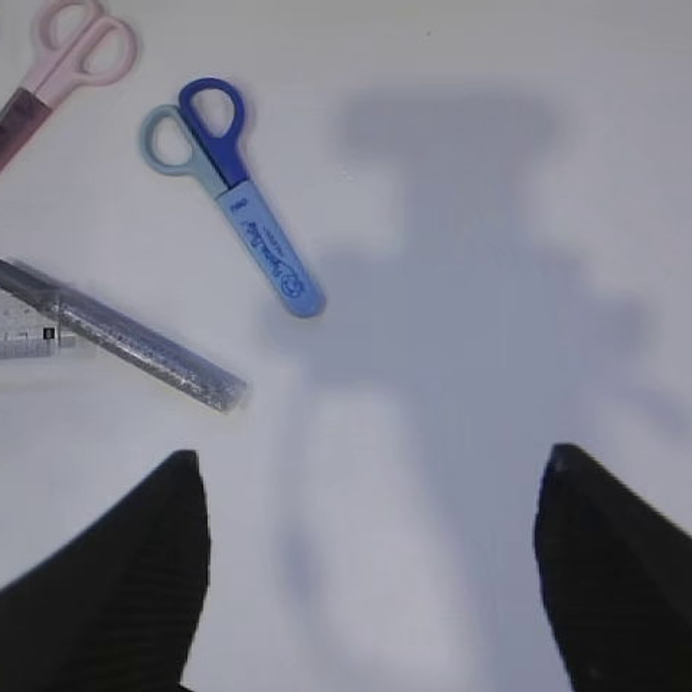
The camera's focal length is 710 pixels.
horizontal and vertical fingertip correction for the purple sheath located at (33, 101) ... left by 0.15 m / up by 0.03 m
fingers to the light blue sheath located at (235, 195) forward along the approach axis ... 0.22 m
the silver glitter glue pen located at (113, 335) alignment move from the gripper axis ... left by 0.11 m / down by 0.06 m
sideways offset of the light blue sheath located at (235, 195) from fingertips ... left by 0.06 m
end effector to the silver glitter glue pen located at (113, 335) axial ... 0.19 m
